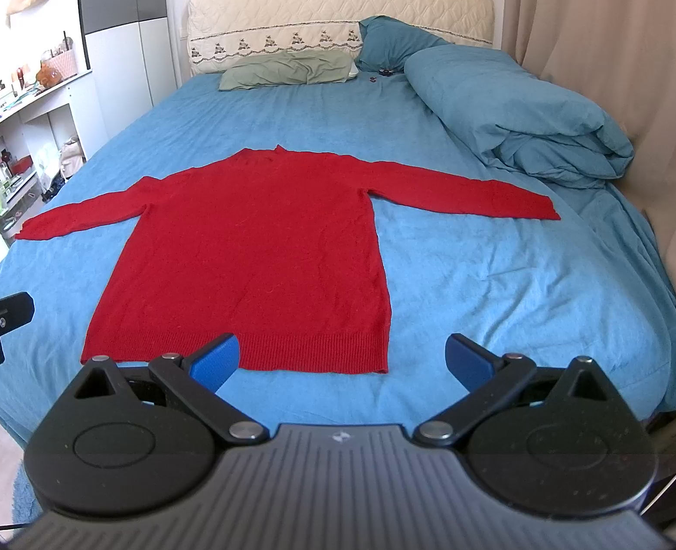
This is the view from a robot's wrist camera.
### Compare the depth of the point at (341,30) and the point at (578,171). Which is farther?
The point at (341,30)

### Is the point at (322,51) nearer to the point the photo was taken from than the point at (517,328)? (yes/no)
No

### Compute the depth of the point at (166,421) in camera coordinates.
5.7 cm

### At what distance from the camera does the point at (481,288) appear?
43.2 cm

### Give me the direct distance from the point at (322,51) to the point at (587,347).
174.1 cm

